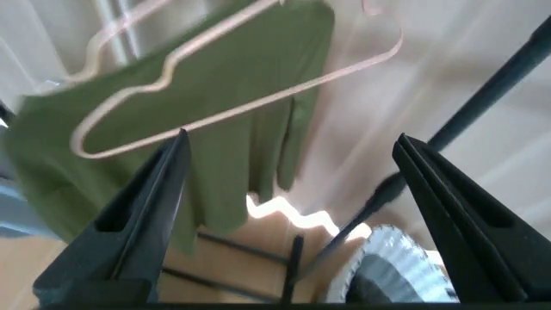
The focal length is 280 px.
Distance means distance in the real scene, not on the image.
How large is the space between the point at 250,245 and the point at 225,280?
0.158 meters

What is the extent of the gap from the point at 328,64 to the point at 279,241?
2.636 ft

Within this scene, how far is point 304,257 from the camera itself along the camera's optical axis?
115.1cm

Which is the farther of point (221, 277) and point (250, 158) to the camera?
point (221, 277)

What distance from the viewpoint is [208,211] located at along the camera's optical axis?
699 millimetres

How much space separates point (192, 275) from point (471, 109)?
40.61 inches

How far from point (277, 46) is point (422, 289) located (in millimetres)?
749

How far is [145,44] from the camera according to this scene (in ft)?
2.018

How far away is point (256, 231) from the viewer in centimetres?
116.3

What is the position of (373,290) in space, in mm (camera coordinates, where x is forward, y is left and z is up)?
(966, -352, -469)

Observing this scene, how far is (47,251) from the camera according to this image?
0.967 metres

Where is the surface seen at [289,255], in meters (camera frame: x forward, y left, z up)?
(1.144, -0.072, -0.408)

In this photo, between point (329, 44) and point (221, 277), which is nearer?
point (329, 44)

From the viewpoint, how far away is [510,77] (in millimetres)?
268

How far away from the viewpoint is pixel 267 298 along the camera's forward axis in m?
1.047

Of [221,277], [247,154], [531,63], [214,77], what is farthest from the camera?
[221,277]

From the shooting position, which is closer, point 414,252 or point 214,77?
point 214,77

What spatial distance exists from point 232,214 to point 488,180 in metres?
0.749

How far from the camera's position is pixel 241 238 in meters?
1.134

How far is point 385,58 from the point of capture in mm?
554

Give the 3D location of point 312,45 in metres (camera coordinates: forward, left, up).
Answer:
(0.482, -0.069, 0.191)

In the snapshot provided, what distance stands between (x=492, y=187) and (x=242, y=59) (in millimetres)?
847

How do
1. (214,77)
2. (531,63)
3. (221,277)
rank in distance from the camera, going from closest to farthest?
1. (531,63)
2. (214,77)
3. (221,277)
